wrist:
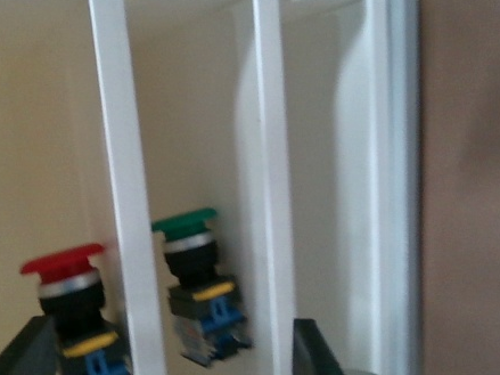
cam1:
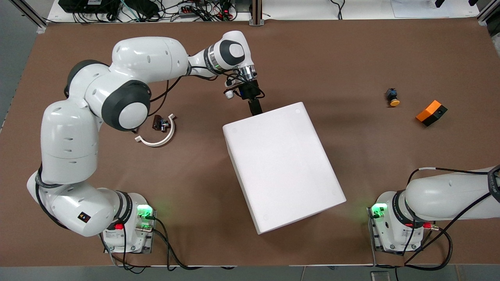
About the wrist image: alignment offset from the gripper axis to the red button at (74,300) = left 0.046m / up 0.006m
